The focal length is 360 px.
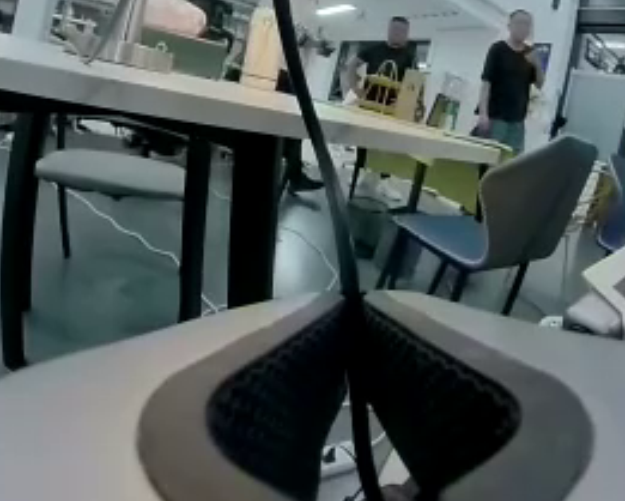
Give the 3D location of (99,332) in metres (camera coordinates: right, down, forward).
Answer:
(-0.591, 0.257, 1.006)

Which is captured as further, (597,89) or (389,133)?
(597,89)

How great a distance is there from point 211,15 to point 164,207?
105.2cm

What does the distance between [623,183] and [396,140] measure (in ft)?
5.545

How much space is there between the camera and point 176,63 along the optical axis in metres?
0.582

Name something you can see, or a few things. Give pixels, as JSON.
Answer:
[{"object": "black cord", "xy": [300, 106]}]

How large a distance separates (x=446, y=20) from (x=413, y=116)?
158.72 inches

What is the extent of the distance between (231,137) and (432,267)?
175.4 cm

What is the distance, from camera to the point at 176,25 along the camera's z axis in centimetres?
56.9

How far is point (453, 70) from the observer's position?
480.7cm

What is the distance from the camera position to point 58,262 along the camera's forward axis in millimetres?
1210

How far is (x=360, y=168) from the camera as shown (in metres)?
2.734

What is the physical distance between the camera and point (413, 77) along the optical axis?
5.359 ft

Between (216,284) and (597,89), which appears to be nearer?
(216,284)

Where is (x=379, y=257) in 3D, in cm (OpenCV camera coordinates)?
(33.3, 4.3, 184.9)

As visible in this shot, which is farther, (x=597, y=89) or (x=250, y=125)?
(x=597, y=89)

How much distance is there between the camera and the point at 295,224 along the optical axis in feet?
7.135

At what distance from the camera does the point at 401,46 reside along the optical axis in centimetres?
271.4
